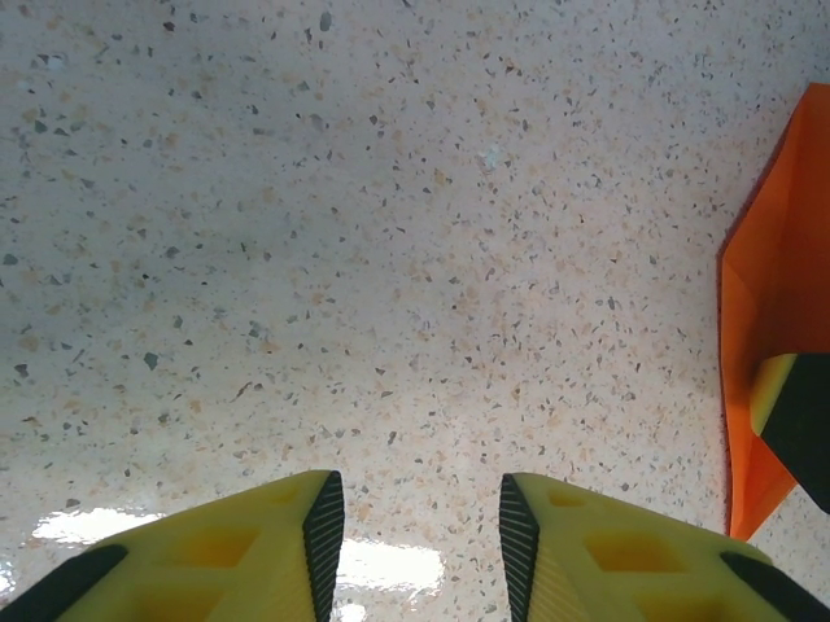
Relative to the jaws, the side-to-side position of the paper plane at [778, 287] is 0.16 m right.
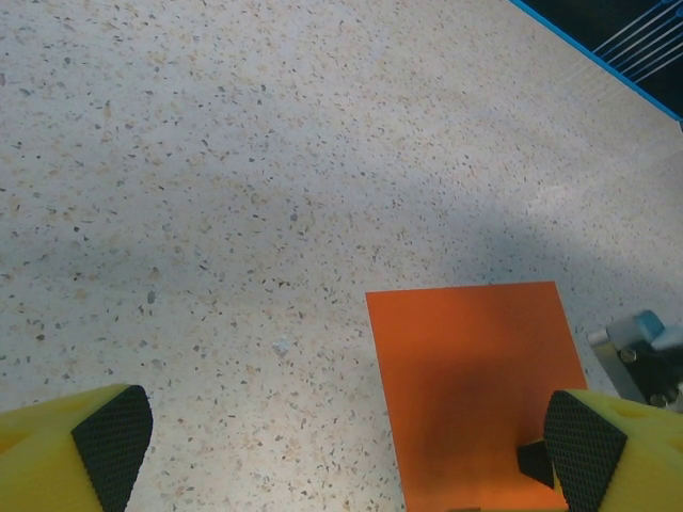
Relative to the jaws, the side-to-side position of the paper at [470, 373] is 0.08 m right.
